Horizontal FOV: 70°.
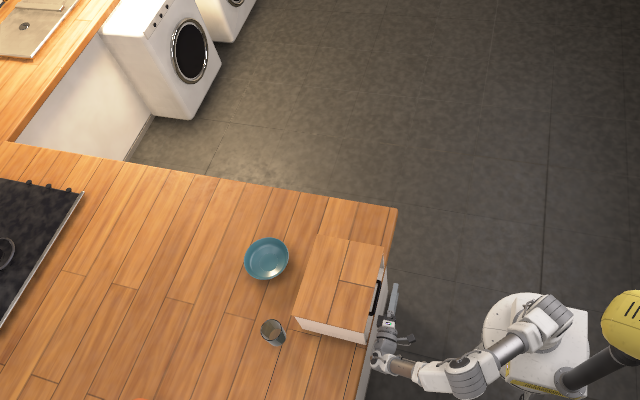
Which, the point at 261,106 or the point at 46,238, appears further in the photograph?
the point at 261,106

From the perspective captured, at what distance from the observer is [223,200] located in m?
2.02

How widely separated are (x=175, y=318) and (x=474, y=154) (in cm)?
215.9

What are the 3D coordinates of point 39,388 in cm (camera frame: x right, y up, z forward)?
(-104.4, -70.2, 170.0)

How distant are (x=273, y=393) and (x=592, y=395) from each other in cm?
163.8

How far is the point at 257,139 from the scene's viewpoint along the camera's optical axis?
3372mm

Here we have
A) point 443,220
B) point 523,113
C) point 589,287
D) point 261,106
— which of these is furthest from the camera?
point 261,106

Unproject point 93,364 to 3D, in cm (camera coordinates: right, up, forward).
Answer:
(-85.1, -61.8, 171.7)

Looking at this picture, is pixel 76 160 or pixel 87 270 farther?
pixel 76 160

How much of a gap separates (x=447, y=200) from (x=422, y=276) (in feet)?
1.77

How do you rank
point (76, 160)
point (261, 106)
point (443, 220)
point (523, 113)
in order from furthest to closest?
point (261, 106) > point (523, 113) > point (443, 220) > point (76, 160)

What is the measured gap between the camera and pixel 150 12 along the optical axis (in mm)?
2941

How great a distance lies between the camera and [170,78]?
10.497 ft

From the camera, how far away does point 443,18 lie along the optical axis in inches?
147.47

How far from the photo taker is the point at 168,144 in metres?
3.48

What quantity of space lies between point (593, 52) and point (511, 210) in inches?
59.32

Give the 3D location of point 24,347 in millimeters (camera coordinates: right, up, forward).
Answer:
(-1161, -580, 1795)

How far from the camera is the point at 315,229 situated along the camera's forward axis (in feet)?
6.14

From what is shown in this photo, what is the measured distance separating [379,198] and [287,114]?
1.03 metres

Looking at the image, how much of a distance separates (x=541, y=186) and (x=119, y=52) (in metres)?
2.87

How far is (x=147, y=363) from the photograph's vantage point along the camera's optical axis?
1.69 m

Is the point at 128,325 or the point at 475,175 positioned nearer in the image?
the point at 128,325

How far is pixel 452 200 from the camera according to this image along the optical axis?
287.1 centimetres
